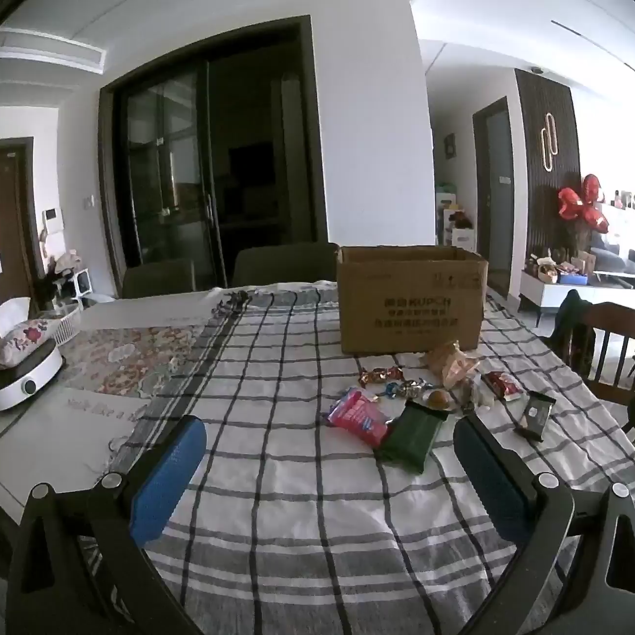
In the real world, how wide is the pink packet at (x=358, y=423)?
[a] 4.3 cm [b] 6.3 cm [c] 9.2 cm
b
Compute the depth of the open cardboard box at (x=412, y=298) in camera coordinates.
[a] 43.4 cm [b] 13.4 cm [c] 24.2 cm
a
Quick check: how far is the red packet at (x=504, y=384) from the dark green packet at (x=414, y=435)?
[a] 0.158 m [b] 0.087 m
a
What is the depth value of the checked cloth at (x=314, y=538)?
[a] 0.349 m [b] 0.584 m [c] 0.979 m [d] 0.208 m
d
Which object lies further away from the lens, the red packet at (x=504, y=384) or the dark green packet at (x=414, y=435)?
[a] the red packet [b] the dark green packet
a
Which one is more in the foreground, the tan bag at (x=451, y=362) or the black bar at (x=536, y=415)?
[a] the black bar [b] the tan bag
a
